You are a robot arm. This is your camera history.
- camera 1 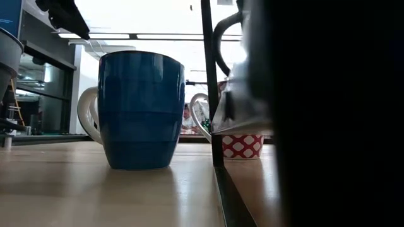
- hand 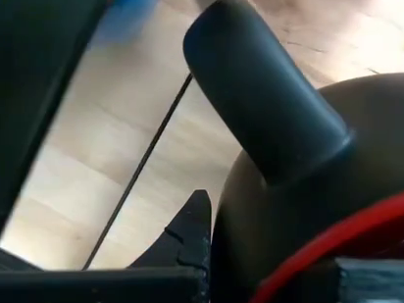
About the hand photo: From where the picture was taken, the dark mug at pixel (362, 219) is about 5.5 centimeters away.
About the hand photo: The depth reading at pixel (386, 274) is 3.7 centimeters.
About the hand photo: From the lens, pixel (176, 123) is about 21.6 centimeters away.
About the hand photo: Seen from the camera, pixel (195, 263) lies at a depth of 6.1 centimeters.
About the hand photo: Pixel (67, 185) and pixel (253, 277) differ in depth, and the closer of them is pixel (253, 277).
